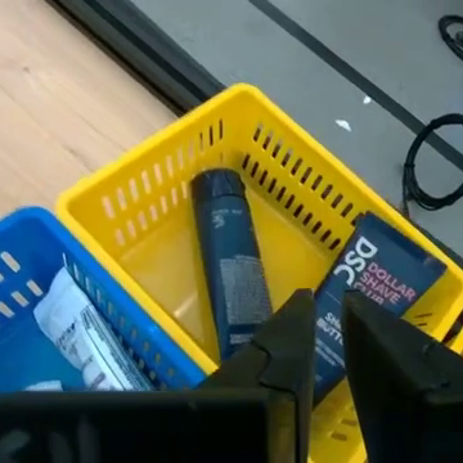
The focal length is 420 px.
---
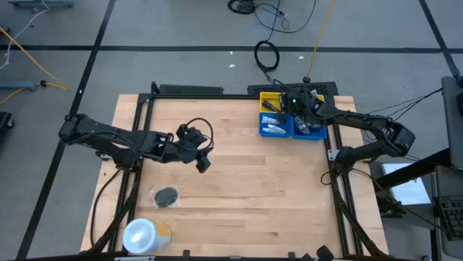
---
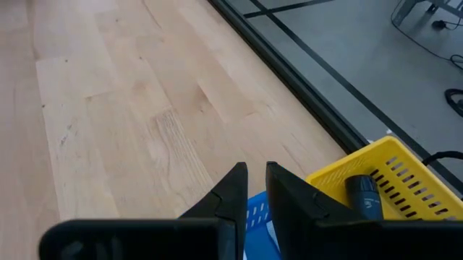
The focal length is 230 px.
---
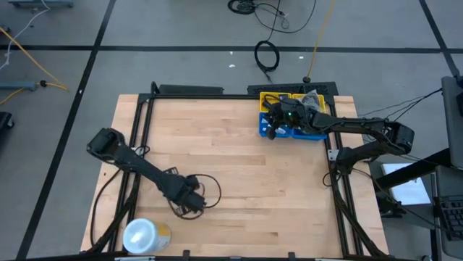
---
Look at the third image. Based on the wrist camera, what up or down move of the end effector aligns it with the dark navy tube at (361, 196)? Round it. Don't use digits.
Eight centimetres down.
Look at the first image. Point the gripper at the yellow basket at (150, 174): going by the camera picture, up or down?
Up.
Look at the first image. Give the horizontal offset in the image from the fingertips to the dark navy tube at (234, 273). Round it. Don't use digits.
Three centimetres to the left.
